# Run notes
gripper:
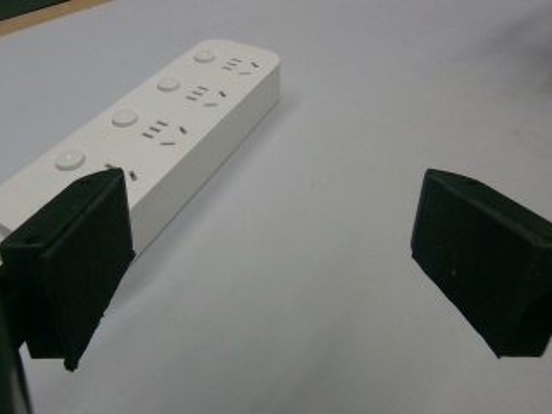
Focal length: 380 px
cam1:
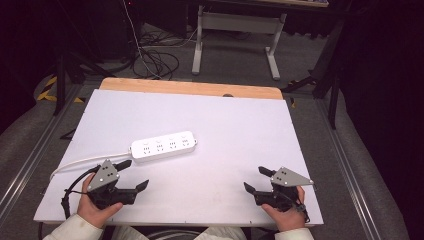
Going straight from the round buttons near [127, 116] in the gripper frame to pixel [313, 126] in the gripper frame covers 12.3 cm.
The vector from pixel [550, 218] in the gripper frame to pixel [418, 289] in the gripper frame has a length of 9.4 cm.
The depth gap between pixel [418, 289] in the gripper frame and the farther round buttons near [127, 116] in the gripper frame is 3.0 cm.
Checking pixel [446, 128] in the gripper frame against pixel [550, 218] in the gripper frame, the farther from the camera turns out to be pixel [446, 128] in the gripper frame.
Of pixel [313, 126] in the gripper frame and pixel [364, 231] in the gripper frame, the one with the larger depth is pixel [313, 126] in the gripper frame.
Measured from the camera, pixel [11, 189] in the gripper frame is 16.7 cm away.
